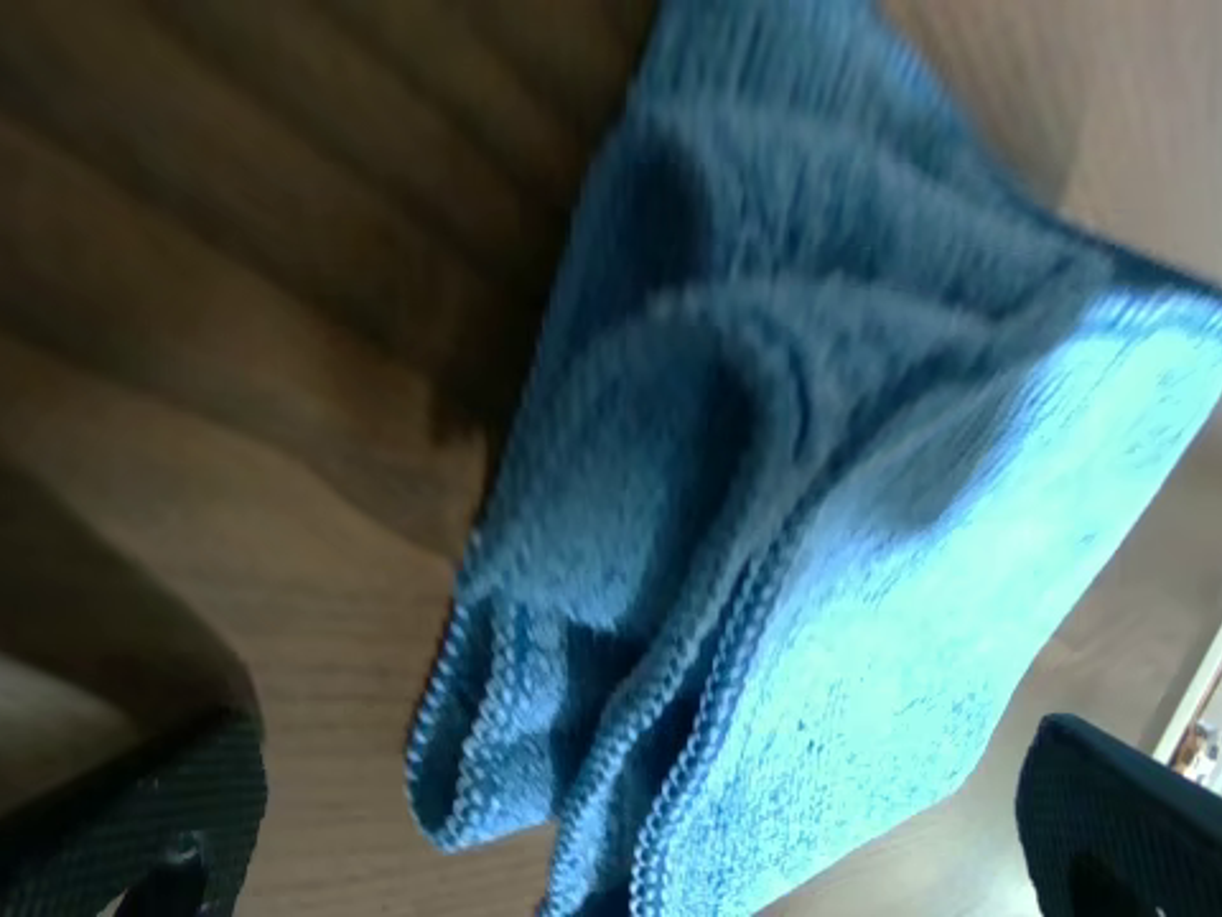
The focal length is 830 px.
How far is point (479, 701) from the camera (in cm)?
10.9
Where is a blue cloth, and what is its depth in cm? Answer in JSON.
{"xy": [871, 390], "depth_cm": 9.1}
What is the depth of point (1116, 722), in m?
0.655
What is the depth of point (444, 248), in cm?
9.3
